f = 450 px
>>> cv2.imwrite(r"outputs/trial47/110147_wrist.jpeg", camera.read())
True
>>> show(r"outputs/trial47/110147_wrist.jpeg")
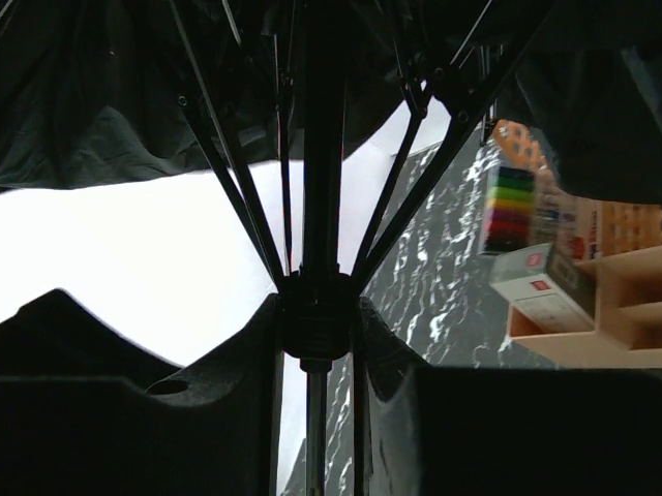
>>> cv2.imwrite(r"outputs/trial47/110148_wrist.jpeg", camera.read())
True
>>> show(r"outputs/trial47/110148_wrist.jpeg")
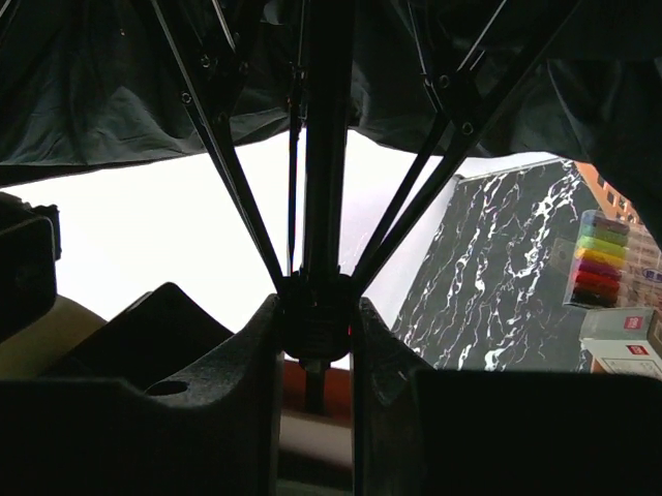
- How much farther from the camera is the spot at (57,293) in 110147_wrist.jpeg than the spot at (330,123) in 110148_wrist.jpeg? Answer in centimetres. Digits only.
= 11.4
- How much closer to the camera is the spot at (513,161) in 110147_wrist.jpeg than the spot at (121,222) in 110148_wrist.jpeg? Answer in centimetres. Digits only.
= 24.3
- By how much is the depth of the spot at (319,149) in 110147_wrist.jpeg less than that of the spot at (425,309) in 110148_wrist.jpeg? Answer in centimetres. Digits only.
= 67.9
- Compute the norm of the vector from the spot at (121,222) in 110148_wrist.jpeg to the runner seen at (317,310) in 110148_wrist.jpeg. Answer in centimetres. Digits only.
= 65.8
